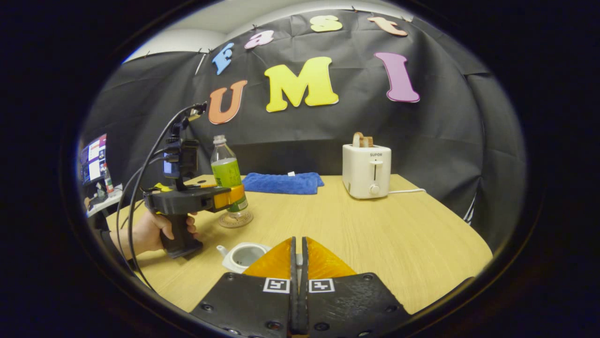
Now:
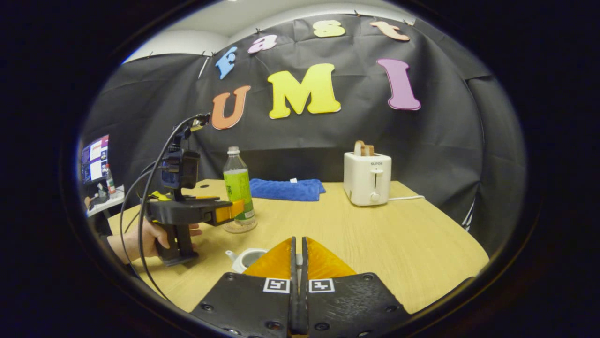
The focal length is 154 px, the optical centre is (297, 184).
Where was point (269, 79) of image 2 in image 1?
[266, 73]
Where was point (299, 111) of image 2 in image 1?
[296, 104]
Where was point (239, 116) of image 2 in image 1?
[236, 110]
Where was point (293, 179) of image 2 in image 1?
[291, 172]
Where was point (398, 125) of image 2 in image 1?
[397, 117]
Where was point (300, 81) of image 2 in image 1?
[297, 75]
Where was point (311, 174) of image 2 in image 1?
[309, 168]
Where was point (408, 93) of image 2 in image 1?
[406, 85]
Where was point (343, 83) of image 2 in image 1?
[340, 76]
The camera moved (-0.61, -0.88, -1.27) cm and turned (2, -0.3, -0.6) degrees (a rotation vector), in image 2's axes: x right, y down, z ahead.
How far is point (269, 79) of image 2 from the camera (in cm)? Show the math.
Same point in image 1: (266, 73)
Lens distortion: too large to triangulate
Depth ≈ 69.3 cm
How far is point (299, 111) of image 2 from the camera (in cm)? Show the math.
Same point in image 1: (296, 104)
Lens distortion: too large to triangulate
Depth ≈ 68.1 cm
